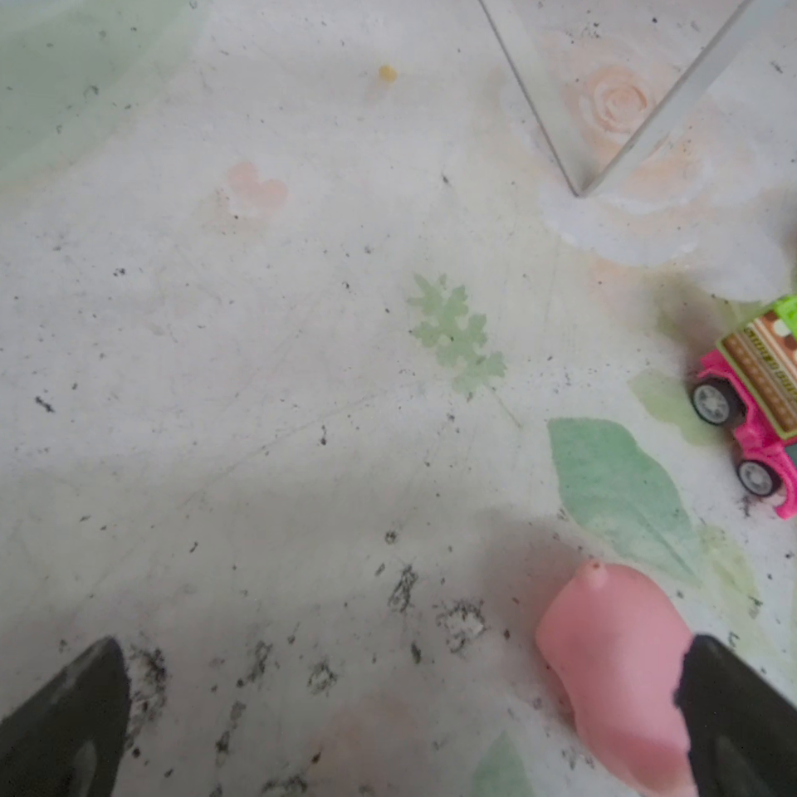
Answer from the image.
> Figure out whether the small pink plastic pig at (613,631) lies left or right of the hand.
Should be right.
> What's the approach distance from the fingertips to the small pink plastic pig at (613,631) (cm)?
Something like 1.7 cm.
